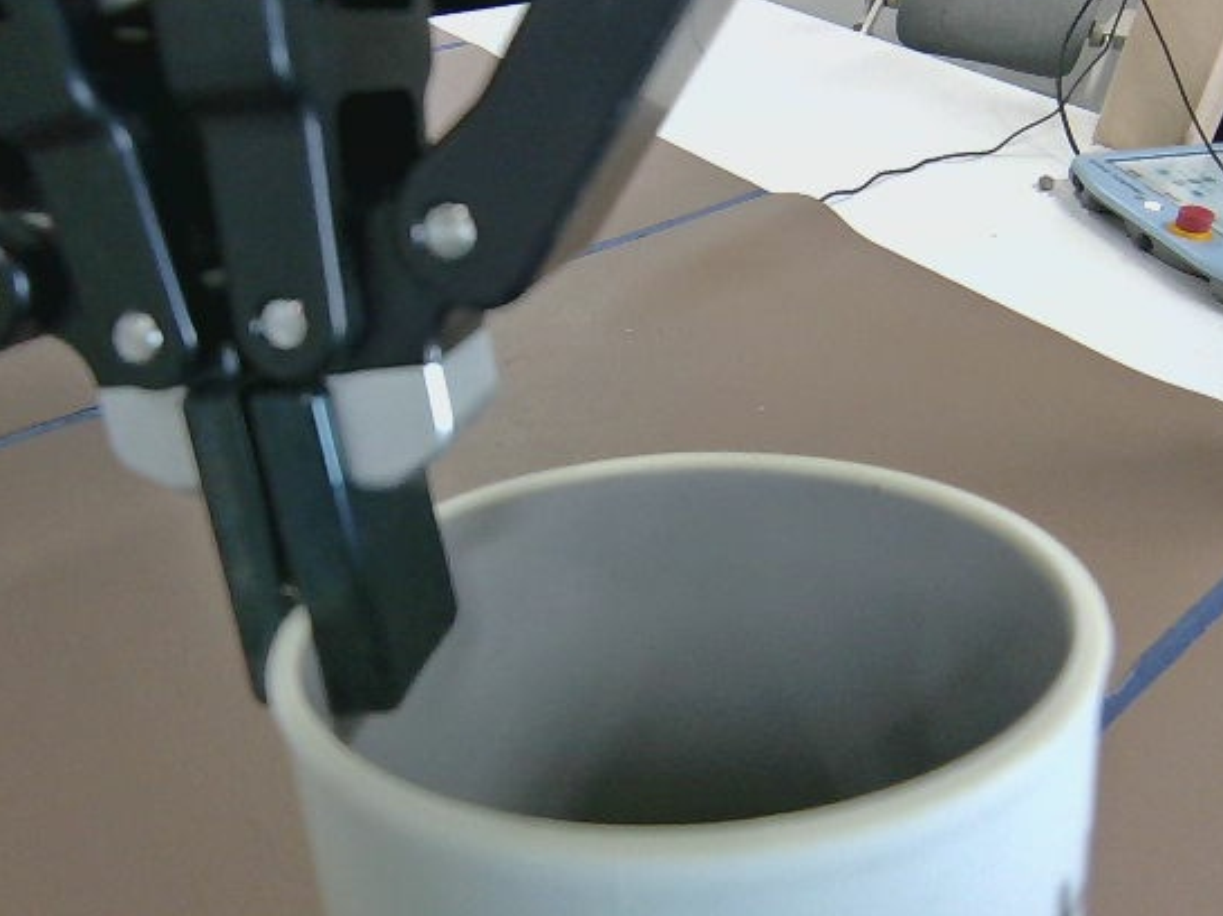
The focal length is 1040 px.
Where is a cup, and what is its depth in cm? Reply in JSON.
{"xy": [738, 695], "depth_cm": 15.2}
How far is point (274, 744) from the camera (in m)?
0.37
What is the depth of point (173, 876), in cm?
32.4
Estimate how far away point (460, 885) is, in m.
0.09
